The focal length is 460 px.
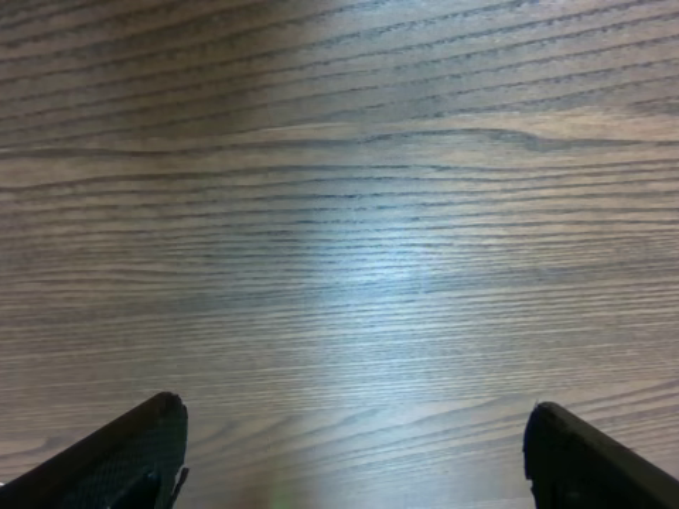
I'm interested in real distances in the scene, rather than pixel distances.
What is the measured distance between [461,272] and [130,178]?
14.0 cm

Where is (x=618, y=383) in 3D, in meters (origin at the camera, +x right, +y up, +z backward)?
(0.159, -0.074, -0.253)

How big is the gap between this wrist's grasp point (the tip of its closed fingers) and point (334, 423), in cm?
18.0

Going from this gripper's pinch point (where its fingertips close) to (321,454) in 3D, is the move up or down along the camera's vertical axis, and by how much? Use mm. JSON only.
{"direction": "down", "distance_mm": 89}

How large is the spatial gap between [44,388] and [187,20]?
0.197 metres

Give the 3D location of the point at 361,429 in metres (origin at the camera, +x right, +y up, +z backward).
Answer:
(0.013, -0.102, -0.267)

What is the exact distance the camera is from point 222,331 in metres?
0.219

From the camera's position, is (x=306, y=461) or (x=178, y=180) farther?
(x=306, y=461)

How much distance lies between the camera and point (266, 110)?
0.159m

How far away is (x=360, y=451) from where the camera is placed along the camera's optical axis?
28.1 centimetres

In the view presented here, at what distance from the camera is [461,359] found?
0.775ft

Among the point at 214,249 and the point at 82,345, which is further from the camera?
the point at 82,345

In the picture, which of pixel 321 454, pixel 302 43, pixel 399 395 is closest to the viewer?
pixel 302 43

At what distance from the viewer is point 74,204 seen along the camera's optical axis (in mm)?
178

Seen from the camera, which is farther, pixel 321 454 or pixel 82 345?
pixel 321 454

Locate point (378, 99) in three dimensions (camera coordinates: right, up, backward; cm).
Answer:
(1.4, 5.3, -15.8)

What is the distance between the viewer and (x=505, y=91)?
158 mm

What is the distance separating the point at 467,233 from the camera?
0.627 ft

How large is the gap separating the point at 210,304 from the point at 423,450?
167mm

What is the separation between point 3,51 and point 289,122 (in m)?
0.090

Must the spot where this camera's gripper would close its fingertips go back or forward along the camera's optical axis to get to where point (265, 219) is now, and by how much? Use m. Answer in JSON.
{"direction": "forward", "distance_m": 0.089}

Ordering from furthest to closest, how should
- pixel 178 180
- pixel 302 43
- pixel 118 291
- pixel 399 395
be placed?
pixel 399 395 > pixel 118 291 > pixel 178 180 > pixel 302 43

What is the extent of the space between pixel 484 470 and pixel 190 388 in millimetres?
198

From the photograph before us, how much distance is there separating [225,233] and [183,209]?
0.019 m

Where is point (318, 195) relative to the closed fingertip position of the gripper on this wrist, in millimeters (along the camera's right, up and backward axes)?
(-11, 57, -84)

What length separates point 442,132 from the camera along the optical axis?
0.165m

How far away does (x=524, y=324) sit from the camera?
22.4 cm
